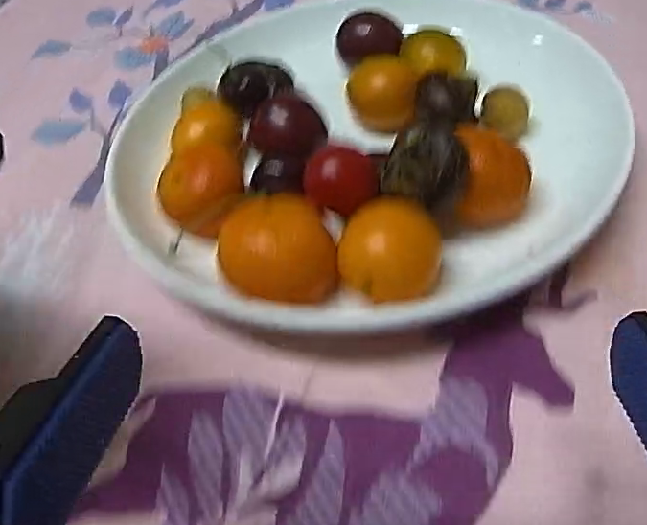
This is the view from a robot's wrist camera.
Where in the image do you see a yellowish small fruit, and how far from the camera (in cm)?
[506, 109], 26.8cm
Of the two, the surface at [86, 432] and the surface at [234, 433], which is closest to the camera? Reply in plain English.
That would be the surface at [86, 432].
